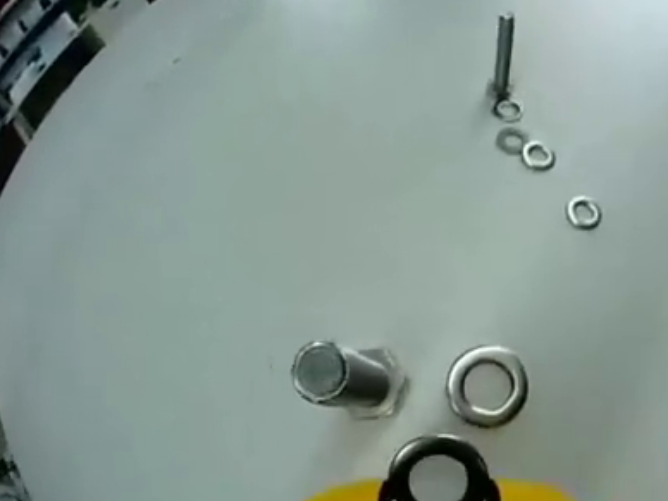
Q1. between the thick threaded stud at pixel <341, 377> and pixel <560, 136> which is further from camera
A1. pixel <560, 136>

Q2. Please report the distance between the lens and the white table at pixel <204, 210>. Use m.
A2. approx. 0.24 meters

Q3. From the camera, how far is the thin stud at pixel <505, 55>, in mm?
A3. approx. 172 millimeters

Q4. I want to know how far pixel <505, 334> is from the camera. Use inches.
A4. approx. 6 inches

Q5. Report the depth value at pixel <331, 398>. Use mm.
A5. approx. 97 millimeters

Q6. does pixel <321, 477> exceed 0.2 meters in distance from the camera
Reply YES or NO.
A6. NO

